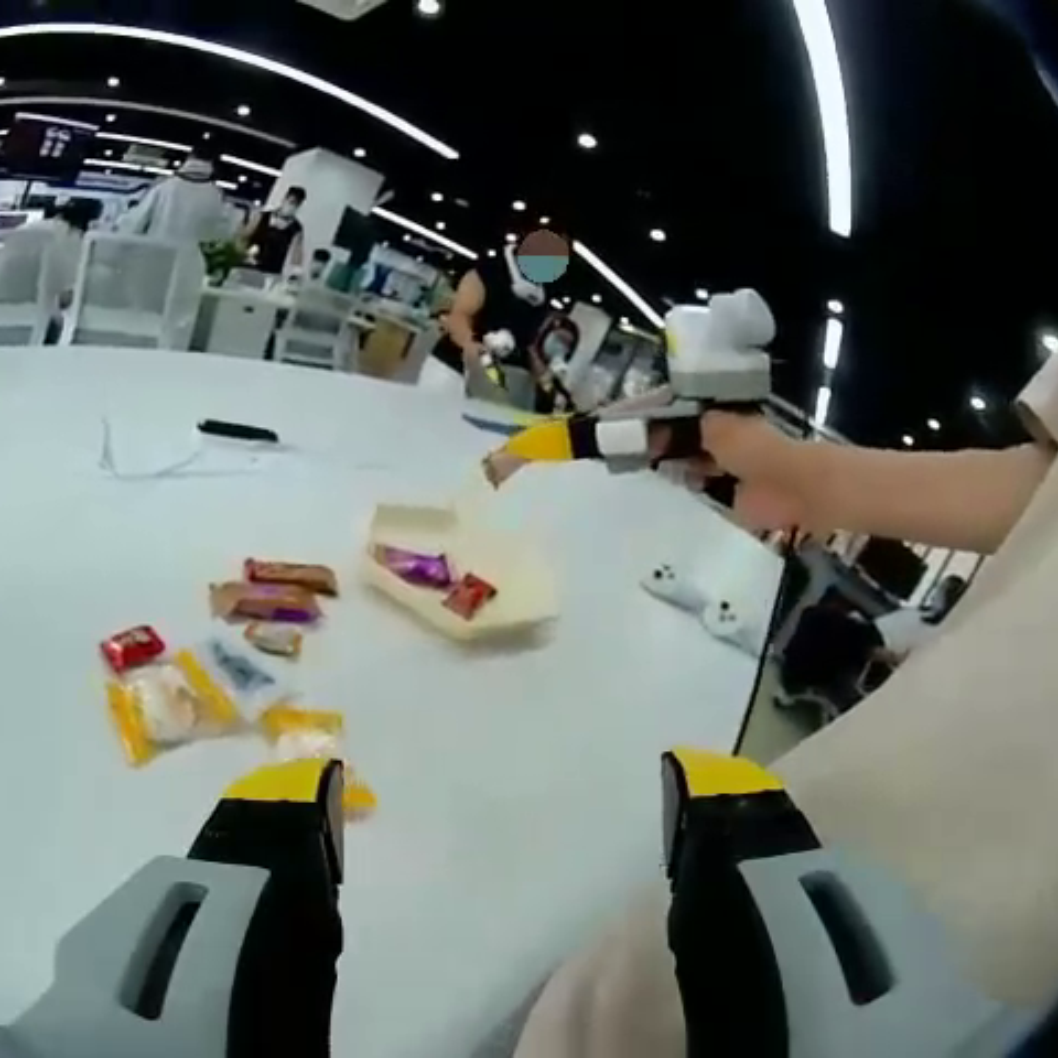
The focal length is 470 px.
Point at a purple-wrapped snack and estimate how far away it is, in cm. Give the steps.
Pixel: (426, 571)
Edge pixels: (378, 561), (452, 573)
Size in pixels = √((452 − 378)² + (573 − 561)²) = 75 px
Actual size ≈ 7.3 cm
Depth = focal length × actual size ÷ size in pixels = 470 × 7.3 ÷ 75 = 45.7 cm
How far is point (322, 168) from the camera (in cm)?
396.0
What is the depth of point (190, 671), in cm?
22.4
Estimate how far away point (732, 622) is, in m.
0.64
